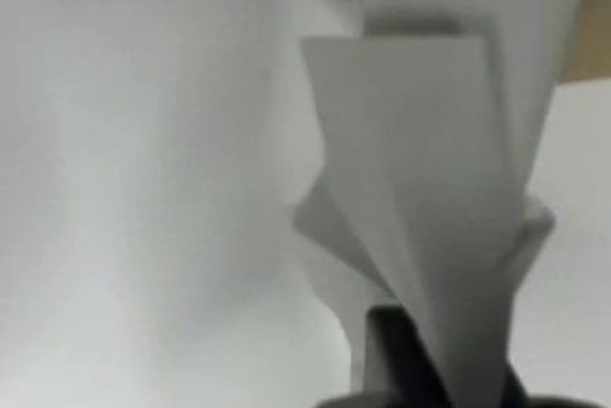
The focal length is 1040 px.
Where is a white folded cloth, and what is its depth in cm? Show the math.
Location: (430, 149)
Edge pixels: (315, 107), (538, 143)
Size in the image = √((538 - 315)² + (143 - 107)²) = 226 px
Actual size ≈ 3.5 cm
Distance from the camera = focal length · actual size / size in the image = 1040 · 3.5 / 226 = 16.1 cm
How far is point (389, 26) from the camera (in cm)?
15.9
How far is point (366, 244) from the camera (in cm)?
16.1
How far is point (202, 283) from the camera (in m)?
0.272
